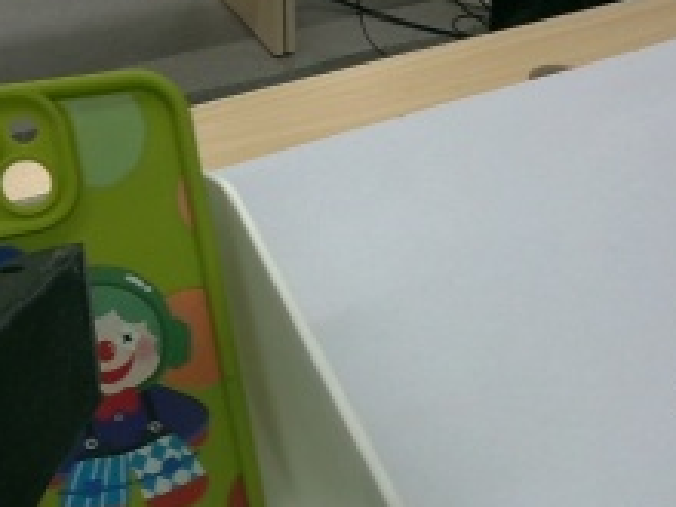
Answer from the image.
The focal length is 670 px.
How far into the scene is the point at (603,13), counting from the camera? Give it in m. 0.562
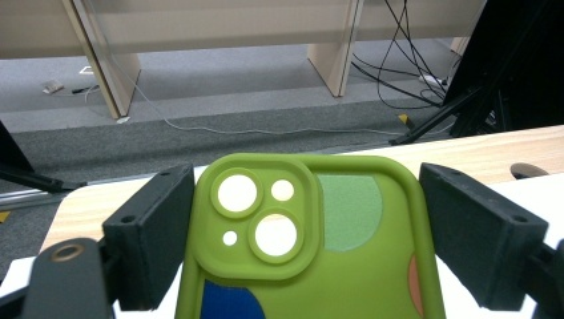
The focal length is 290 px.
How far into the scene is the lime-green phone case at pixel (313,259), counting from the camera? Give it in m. 0.086
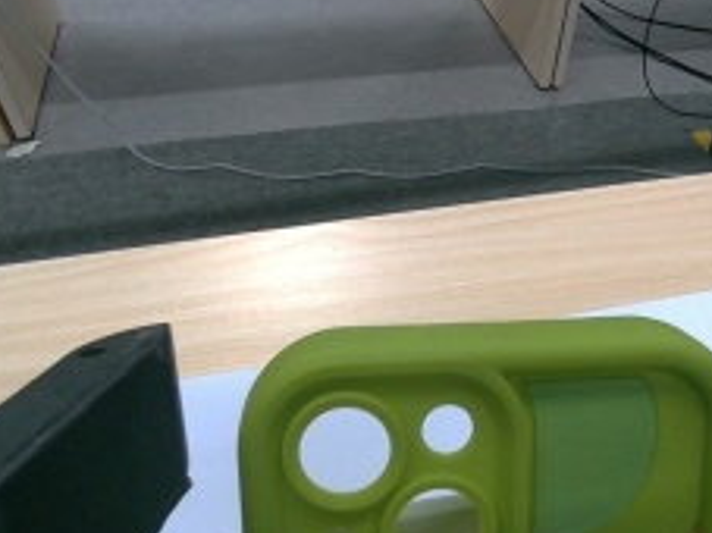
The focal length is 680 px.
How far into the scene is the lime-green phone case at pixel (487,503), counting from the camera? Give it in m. 0.097
